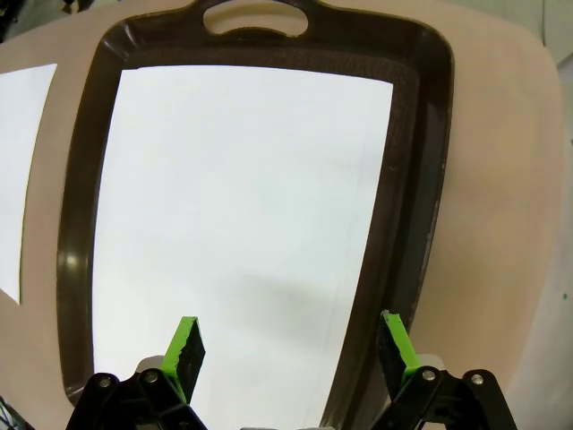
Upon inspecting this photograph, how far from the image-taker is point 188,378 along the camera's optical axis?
0.105 meters

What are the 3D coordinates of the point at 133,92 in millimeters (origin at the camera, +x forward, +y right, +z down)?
(235, -129, -111)

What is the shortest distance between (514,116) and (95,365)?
1.363 ft

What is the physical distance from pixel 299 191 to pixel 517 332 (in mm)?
185

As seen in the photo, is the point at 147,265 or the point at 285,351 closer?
the point at 285,351

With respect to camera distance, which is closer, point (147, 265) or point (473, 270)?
point (473, 270)

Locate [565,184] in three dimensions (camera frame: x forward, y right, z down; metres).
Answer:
(0.169, 0.199, -0.029)

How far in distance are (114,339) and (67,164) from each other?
0.521 feet

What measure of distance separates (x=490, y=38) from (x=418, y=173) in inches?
4.93

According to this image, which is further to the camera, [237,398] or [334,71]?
[237,398]

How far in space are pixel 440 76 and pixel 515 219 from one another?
10.7cm

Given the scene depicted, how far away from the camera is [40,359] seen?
295 millimetres

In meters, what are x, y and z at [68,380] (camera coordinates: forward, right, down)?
(0.247, -0.222, 0.158)

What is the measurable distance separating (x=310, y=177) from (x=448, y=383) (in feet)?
0.479

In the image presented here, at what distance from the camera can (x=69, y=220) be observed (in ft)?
0.778

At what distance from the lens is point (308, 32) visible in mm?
196

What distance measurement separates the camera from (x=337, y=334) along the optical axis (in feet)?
0.669

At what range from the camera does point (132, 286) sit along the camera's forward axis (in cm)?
24.1

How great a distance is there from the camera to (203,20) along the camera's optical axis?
8.21 inches

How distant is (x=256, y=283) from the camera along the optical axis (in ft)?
0.707

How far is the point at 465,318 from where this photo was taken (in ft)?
0.618
